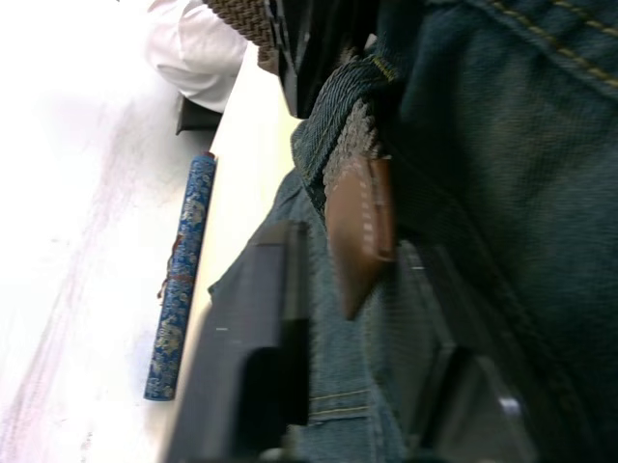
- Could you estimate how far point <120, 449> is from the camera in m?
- 0.524 m
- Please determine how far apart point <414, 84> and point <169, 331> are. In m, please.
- 0.554 m
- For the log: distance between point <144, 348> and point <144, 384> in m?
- 0.057 m
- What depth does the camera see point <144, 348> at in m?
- 0.619 m
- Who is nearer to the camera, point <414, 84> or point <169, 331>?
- Point <414, 84>
